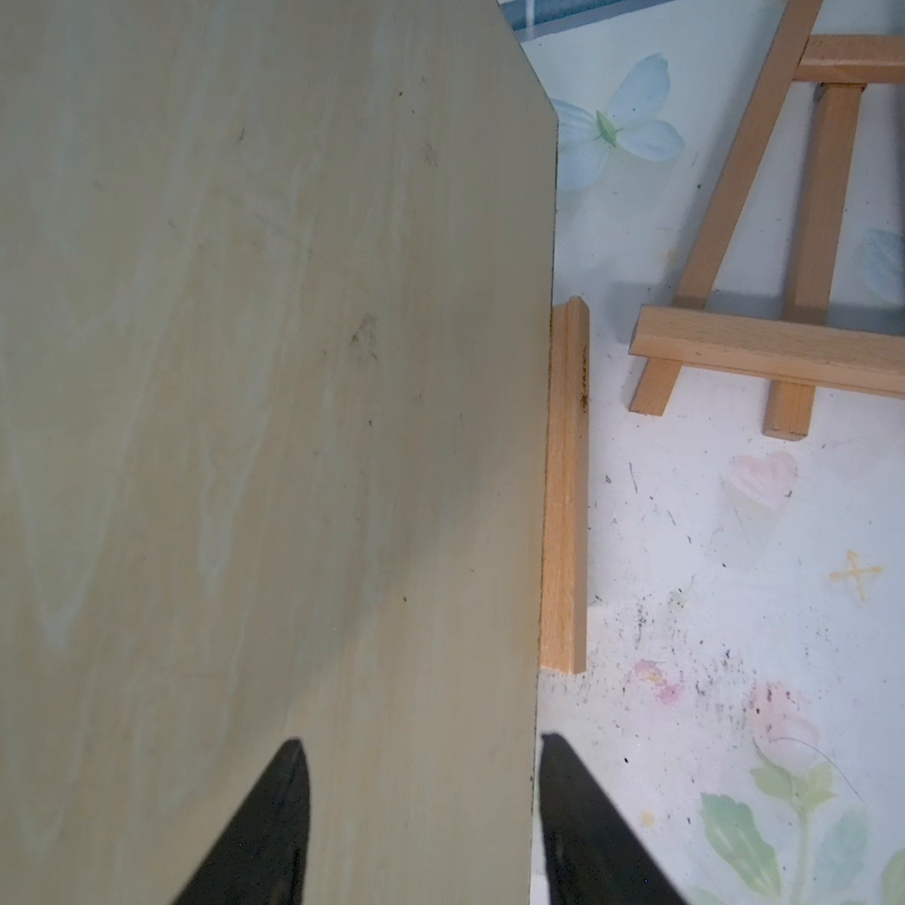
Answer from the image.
image from the wrist: is it up or down to get on the upright board at (x=110, y=392)
Up
How far should the end effector advance along its axis to be level with the loaded easel at (x=565, y=486)?
~0.184 meters
How far laterally do the gripper fingers have to travel to be aligned with the upright board at (x=110, y=392)?
0.067 meters left
What lateral offset separates the loaded easel at (x=565, y=486) from the gripper's fingertips?
0.083 meters right
